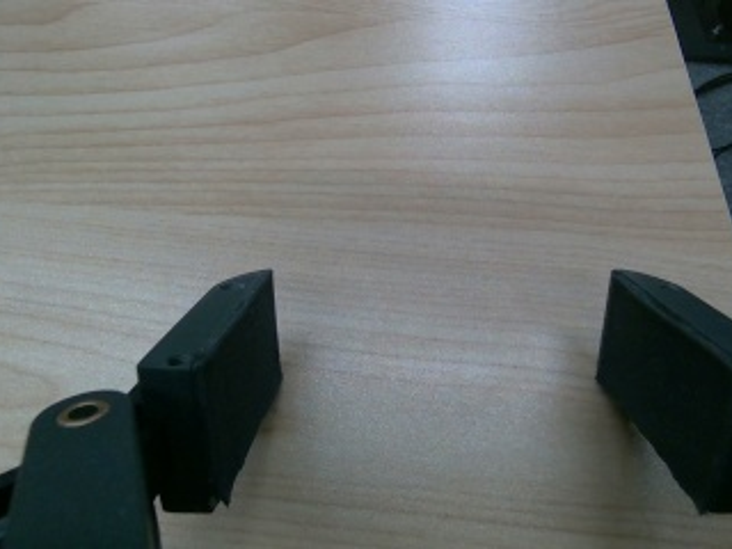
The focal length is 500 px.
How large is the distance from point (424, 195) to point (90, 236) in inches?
3.30

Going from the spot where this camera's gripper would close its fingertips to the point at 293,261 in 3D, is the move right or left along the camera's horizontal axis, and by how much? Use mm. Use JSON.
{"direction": "left", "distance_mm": 33}

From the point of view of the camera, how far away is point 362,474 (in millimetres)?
96

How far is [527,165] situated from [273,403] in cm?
8.8

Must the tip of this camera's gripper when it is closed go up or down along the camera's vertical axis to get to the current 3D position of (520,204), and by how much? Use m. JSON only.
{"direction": "up", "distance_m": 0.024}

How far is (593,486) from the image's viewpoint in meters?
0.09

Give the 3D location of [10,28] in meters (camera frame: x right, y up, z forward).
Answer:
(-0.118, 0.082, 0.172)

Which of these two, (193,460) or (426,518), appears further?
(426,518)

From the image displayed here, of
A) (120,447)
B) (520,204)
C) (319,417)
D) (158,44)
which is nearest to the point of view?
(120,447)

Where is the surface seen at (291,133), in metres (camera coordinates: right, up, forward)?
(-0.021, 0.040, 0.141)

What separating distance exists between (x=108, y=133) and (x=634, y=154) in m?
0.15

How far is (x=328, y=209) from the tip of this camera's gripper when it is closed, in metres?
0.04

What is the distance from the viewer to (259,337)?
0.272 ft

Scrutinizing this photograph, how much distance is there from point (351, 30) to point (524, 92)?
0.201ft

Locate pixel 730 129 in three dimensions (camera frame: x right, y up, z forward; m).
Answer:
(0.810, 0.323, 1.043)

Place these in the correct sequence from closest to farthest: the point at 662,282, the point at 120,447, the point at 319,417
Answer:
the point at 120,447, the point at 662,282, the point at 319,417

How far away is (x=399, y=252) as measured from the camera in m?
0.12

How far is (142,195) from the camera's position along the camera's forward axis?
133 millimetres

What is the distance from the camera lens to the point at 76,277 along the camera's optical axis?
12.2cm

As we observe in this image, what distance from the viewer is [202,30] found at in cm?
16.7

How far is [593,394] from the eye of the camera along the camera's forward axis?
100mm

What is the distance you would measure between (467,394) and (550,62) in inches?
4.31

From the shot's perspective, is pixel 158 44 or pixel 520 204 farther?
pixel 158 44

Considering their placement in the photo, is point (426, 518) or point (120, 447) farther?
point (426, 518)

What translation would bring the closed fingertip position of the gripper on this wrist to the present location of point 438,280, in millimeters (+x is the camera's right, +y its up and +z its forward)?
(0, 5, 4)

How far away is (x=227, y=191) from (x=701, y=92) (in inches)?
52.65

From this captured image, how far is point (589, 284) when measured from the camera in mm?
112
